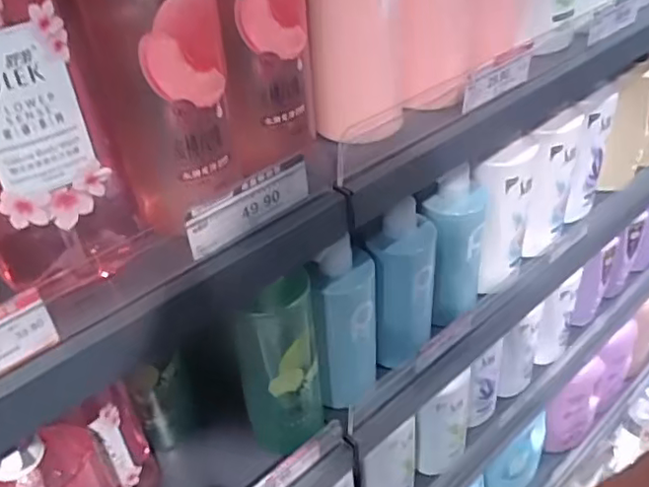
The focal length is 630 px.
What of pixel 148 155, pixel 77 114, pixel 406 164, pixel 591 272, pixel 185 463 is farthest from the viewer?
pixel 591 272

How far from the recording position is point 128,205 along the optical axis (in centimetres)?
43.2

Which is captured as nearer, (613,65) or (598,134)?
(613,65)

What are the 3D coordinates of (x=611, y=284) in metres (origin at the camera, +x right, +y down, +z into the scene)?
(0.561, 0.080, 1.233)

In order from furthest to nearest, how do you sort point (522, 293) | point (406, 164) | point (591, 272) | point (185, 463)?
point (591, 272) → point (522, 293) → point (185, 463) → point (406, 164)

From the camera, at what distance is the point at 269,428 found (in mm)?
647

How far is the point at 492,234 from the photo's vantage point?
31.00 inches

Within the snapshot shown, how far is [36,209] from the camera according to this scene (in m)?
0.351

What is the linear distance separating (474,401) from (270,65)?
2.511 ft

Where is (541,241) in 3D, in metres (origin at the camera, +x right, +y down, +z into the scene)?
(0.301, -0.003, 0.871)

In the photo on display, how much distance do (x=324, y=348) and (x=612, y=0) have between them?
0.489 meters

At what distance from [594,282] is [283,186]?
0.918 meters

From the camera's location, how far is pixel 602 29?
67.2 centimetres

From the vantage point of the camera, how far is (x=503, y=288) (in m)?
0.842

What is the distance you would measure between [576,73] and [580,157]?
23.8cm

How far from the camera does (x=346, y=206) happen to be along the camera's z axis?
0.475 metres

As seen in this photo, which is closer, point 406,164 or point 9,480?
point 9,480

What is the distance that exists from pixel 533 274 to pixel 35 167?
68.4cm

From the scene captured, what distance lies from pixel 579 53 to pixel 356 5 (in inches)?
9.87

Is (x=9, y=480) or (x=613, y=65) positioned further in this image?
(x=613, y=65)

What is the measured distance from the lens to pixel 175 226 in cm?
43.6

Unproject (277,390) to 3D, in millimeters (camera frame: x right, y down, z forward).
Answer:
(-45, 140, 599)

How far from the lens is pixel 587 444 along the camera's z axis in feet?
4.536
